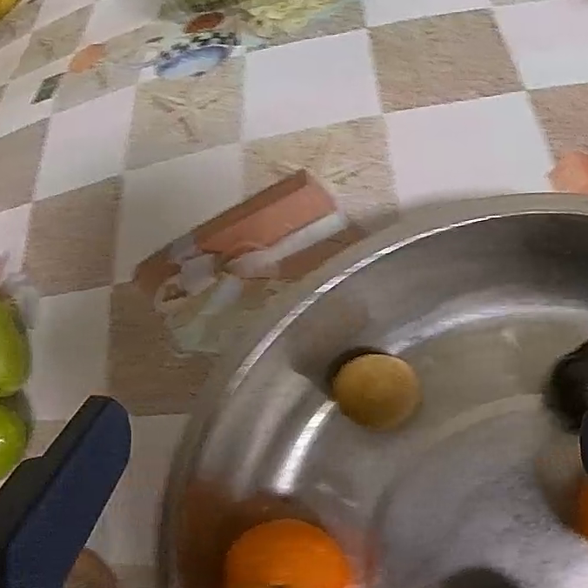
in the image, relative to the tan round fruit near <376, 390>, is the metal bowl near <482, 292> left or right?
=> right
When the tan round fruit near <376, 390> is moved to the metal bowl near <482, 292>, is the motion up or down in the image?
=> up
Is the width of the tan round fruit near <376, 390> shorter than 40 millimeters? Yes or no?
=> yes
